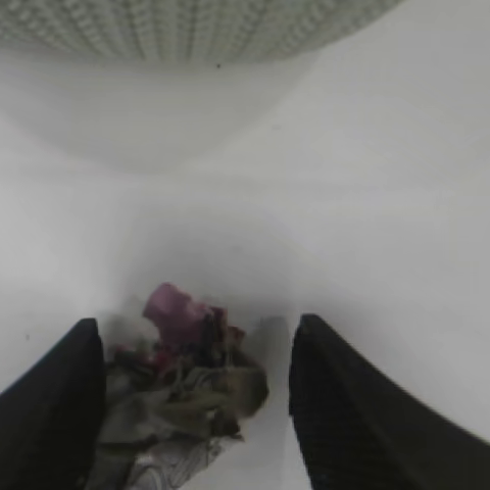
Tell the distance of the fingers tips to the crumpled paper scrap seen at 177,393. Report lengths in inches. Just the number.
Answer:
0.6
